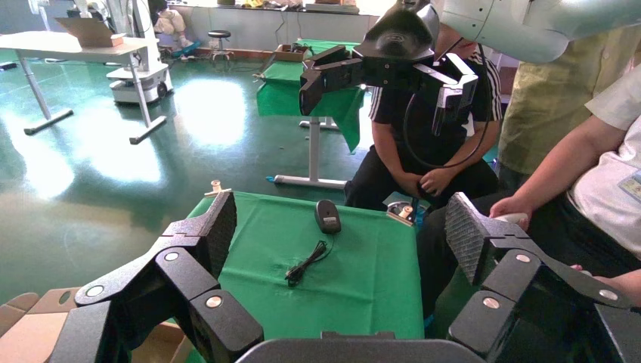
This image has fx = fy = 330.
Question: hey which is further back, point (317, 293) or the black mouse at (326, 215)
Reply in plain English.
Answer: Of the two, point (317, 293) and the black mouse at (326, 215), the farther is the black mouse at (326, 215).

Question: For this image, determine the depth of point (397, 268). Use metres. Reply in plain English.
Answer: From the lens, point (397, 268) is about 0.745 metres away.

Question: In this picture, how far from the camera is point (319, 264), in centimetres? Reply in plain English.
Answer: Point (319, 264) has a depth from the camera of 74.2 centimetres.

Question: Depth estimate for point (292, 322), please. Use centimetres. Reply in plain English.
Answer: Point (292, 322) has a depth from the camera of 61.8 centimetres.

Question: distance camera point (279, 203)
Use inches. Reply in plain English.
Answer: The z-distance from the camera to point (279, 203) is 36.2 inches.

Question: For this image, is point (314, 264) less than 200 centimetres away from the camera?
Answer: yes

